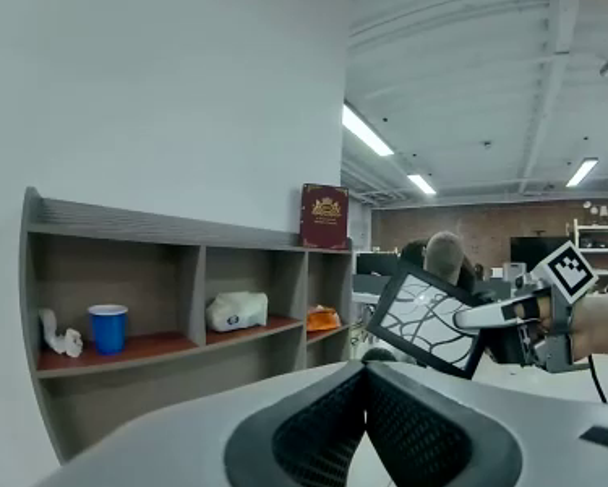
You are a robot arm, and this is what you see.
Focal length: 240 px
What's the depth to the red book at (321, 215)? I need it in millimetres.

Roughly 842 mm from the viewpoint.

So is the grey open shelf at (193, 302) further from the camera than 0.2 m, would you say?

Yes.

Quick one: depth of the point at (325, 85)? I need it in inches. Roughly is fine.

It's roughly 39 in from the lens.

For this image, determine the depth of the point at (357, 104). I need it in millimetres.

About 2543 mm from the camera.

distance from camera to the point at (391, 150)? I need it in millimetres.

The camera is 2557 mm from the point at (391, 150).

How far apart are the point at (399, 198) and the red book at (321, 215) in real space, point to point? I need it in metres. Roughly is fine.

I'd say 3.91 m.

